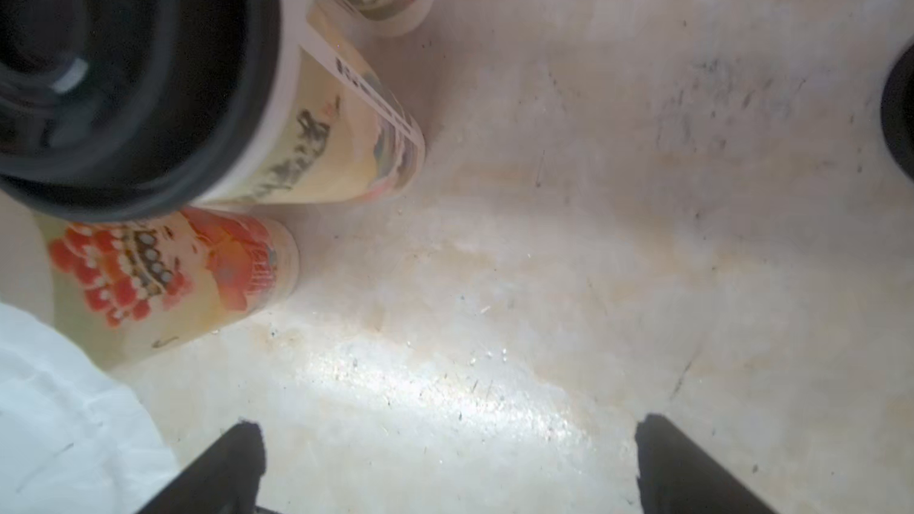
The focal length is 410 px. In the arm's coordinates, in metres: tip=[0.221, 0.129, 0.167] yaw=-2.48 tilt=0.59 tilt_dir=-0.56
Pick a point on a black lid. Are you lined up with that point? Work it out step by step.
Black lid: at (80, 19)
Going straight down, the gripper lands at: (506, 336)
Offset right in the image ≈ -0.069 m
Offset up in the image ≈ 0.088 m
Image right, in the arm's axes = (cos(yaw), sin(yaw)) = (cos(-2.48), sin(-2.48)) = (-0.789, -0.614)
Image up, in the arm's axes = (-sin(yaw), cos(yaw)) = (0.614, -0.789)
Move = offset right · image right + offset up · image up = -0.069 · (-0.789, -0.614) + 0.088 · (0.614, -0.789) = (0.108, -0.027) m
Goal = tip + move = (0.221, 0.129) + (0.108, -0.027) = (0.329, 0.102) m
Length of the move = √(0.108² + (-0.027)²) = 0.111 m
Lined up (within 0.02 m)? 0.111 ≥ 0.02, so no
